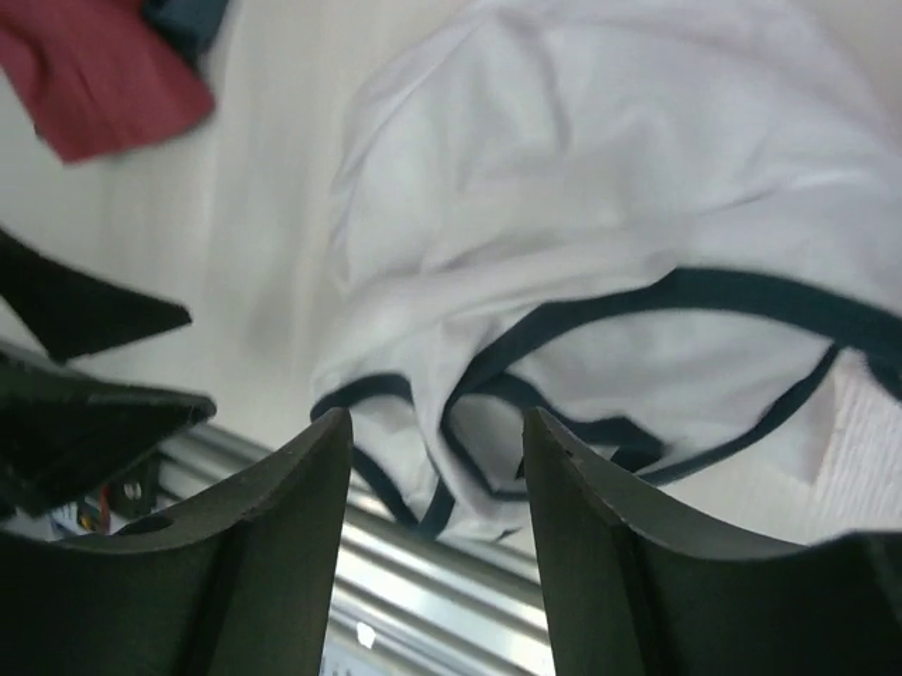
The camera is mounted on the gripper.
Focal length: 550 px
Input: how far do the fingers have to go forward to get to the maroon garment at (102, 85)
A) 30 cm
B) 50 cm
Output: A
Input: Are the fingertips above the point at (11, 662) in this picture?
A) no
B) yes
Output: B
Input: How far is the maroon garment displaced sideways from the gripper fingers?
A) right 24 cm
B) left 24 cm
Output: B
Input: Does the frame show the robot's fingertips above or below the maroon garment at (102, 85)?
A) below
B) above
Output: A
